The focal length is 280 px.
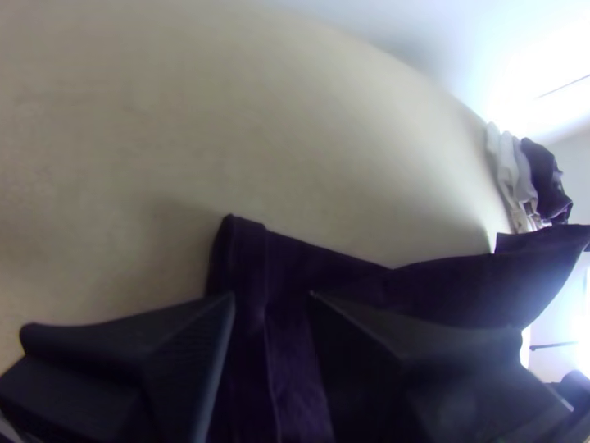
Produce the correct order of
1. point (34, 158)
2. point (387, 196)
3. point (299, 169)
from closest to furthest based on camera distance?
1. point (34, 158)
2. point (299, 169)
3. point (387, 196)

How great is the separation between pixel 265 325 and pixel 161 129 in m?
0.126

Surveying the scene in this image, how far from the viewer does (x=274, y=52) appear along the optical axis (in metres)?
0.210

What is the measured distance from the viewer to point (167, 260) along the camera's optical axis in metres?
0.133

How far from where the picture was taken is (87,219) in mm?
114

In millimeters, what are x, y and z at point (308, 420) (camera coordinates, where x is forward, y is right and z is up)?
(141, 11, -120)

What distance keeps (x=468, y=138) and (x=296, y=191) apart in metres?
0.431

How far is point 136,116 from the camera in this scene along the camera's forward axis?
137mm

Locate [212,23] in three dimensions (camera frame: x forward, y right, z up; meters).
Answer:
(0.182, -0.063, 0.163)

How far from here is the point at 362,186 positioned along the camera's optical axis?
0.227 metres

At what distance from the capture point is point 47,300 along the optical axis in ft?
0.306

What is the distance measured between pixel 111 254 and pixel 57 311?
42 mm

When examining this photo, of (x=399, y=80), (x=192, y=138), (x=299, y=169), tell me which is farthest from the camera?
(x=399, y=80)

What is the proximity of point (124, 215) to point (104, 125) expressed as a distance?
0.182 feet

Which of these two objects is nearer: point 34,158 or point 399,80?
point 34,158

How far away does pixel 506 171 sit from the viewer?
462 millimetres

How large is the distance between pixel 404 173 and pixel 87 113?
0.272 metres

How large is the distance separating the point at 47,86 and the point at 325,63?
0.773ft

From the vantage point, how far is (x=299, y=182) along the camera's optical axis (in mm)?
191

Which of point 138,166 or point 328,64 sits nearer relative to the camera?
point 138,166

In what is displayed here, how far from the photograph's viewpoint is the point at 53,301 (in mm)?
95

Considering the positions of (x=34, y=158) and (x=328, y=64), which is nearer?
(x=34, y=158)

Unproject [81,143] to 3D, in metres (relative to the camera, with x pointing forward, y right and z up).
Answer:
(0.117, -0.114, 0.043)
